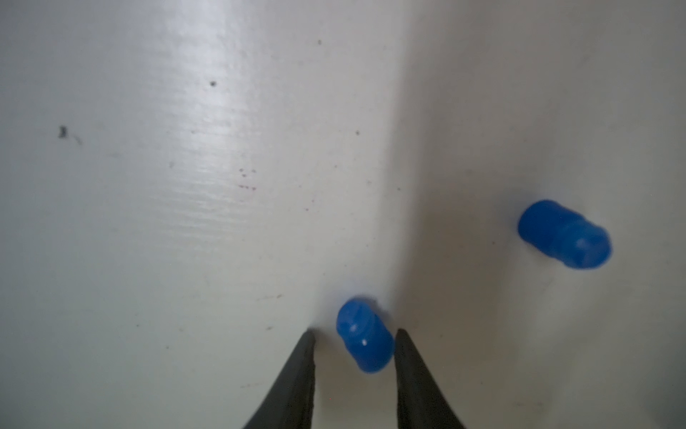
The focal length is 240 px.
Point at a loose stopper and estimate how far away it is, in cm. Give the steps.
Location: (365, 338)
Opposite edges: (346, 347), (383, 323)
Apparent size = sqrt((383 - 346)^2 + (347 - 323)^2) = 44 px
Real size ≈ 1.4 cm
Depth = focal length * real size / apparent size = 240 * 1.4 / 44 = 7.6 cm
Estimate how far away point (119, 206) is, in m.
0.07
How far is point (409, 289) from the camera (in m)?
0.10
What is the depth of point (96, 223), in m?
0.07
